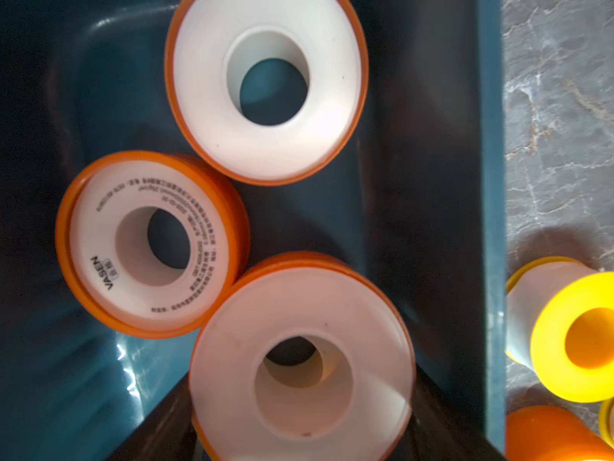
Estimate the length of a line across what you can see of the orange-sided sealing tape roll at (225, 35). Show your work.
Real span ≈ 7.1 cm
Opposite edges: (167, 92), (366, 92)
Apparent span = 366 - 167 = 199 px
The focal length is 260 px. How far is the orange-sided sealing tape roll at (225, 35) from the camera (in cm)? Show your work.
Depth = focal length × real span / apparent span = 260 × 7.1 / 199 = 9.3 cm
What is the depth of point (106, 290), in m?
0.107
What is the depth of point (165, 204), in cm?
10.0
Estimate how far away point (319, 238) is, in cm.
12.4
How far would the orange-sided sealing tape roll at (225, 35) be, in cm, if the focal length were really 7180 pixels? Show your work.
Depth = focal length × real span / apparent span = 7180 × 7.1 / 199 = 256.2 cm
